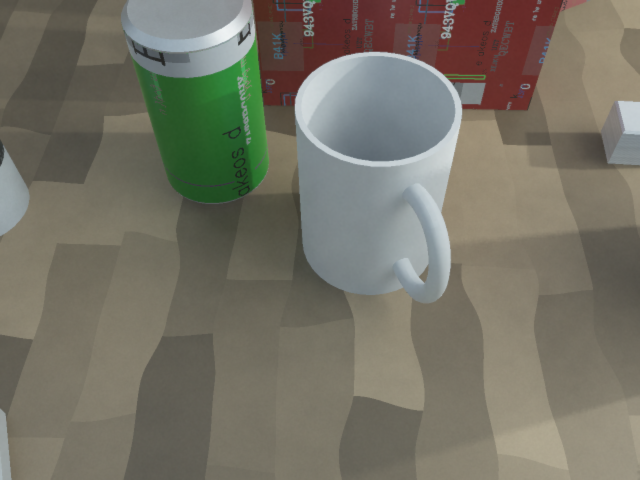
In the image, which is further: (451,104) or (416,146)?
(416,146)

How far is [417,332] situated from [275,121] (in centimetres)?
18.4

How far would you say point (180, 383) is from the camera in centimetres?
33.9

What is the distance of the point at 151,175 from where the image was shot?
42.5 centimetres

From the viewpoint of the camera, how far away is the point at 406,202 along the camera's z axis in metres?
0.307

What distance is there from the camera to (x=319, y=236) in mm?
345

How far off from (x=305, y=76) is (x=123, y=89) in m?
0.137

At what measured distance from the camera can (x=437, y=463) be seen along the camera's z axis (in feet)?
1.029

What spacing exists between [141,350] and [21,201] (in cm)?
13.1

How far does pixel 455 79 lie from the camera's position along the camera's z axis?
0.436 metres

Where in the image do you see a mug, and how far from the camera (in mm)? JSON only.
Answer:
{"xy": [376, 197], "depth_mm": 301}

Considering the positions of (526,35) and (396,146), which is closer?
(396,146)

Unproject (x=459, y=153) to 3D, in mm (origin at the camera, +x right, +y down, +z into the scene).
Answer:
(92, -57, 433)

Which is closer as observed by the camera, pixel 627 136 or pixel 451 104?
pixel 451 104

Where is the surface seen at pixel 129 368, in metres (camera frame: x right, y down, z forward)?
(-0.100, 0.067, 0.345)

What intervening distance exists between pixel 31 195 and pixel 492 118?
0.308 meters

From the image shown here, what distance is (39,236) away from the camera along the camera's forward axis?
15.62 inches

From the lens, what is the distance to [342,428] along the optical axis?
324mm
